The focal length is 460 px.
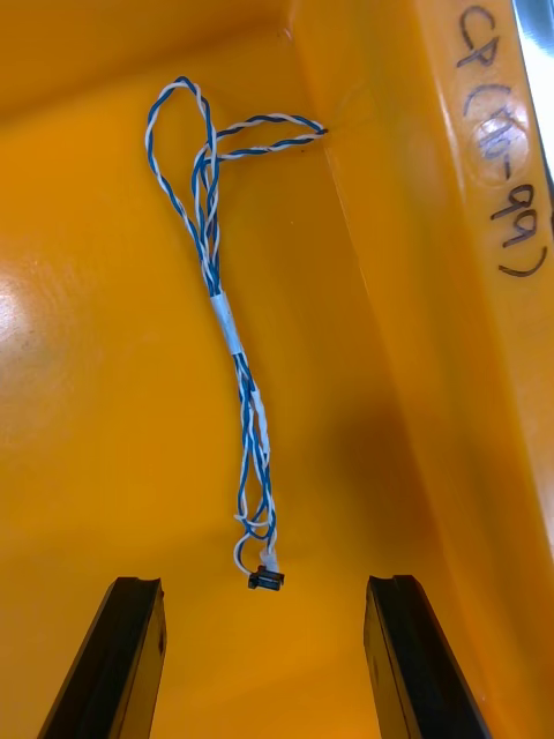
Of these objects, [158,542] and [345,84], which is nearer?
[345,84]

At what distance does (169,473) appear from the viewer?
159mm

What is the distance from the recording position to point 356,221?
14.1 centimetres

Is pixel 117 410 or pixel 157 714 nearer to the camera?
pixel 117 410

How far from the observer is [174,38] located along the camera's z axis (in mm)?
126

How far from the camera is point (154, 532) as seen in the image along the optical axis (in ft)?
0.535

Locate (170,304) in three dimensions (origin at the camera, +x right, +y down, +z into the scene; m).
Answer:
(-0.031, -0.021, 0.148)

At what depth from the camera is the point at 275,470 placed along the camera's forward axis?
0.531 feet

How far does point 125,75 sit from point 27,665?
0.207m

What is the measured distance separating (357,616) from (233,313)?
4.99 inches

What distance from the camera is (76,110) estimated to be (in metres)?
0.134

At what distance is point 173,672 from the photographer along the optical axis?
0.576 feet

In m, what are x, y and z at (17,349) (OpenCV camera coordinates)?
(-0.081, -0.006, 0.147)

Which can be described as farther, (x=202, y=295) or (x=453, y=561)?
(x=453, y=561)

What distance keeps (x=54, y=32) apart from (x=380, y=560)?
0.634 ft

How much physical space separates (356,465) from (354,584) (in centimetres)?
4.9

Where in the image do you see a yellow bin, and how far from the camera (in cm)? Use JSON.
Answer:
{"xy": [382, 231], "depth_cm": 12.8}

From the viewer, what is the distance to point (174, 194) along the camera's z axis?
139mm
